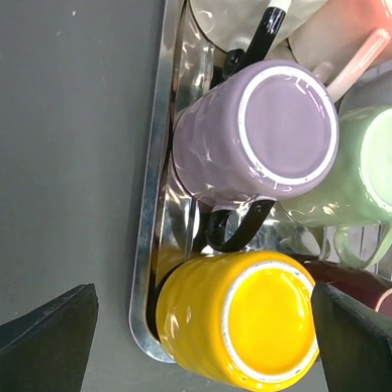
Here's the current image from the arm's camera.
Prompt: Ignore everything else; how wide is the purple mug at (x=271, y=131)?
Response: 0.077m

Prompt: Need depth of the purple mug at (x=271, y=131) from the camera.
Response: 0.230m

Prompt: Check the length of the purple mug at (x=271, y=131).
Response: 0.113m

